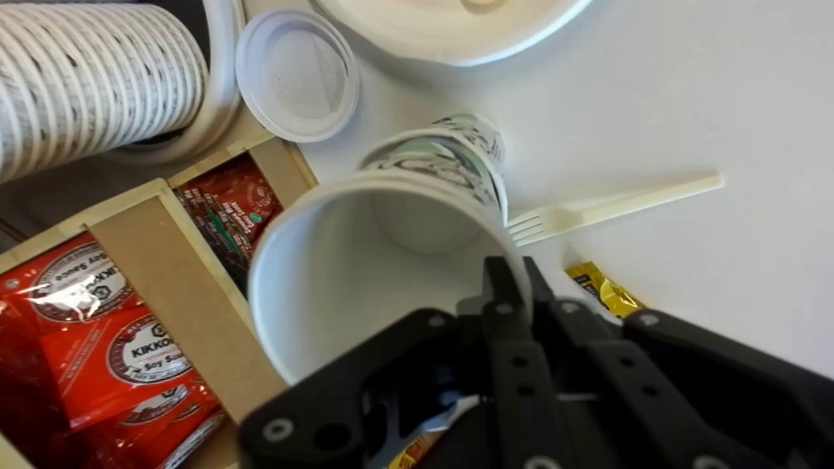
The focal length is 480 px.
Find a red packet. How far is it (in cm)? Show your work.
Position in the image: (117, 360)
Endpoints: (104, 318), (135, 405)
Apparent size = sqrt((135 - 104)^2 + (405 - 318)^2) = 92 px
Real size ≈ 4.8 cm
Depth = focal length * real size / apparent size = 480 * 4.8 / 92 = 25.0 cm
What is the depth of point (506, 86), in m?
0.323
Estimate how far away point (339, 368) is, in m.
0.102
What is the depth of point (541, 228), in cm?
35.4
